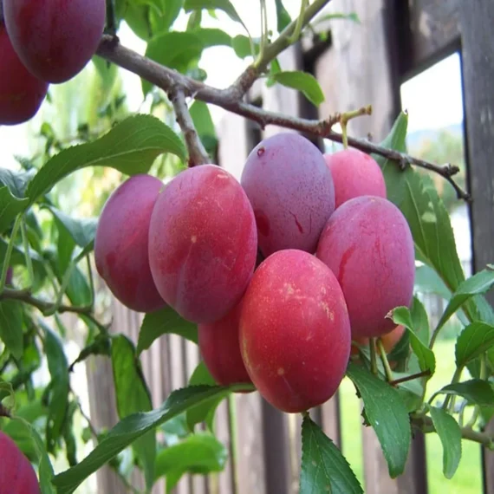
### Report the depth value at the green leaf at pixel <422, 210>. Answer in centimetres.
34.5

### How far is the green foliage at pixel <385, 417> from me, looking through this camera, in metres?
0.270

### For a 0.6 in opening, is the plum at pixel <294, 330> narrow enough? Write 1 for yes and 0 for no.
0

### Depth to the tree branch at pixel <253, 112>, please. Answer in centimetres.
32.8

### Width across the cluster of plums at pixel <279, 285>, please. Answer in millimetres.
98

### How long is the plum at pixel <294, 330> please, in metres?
0.047

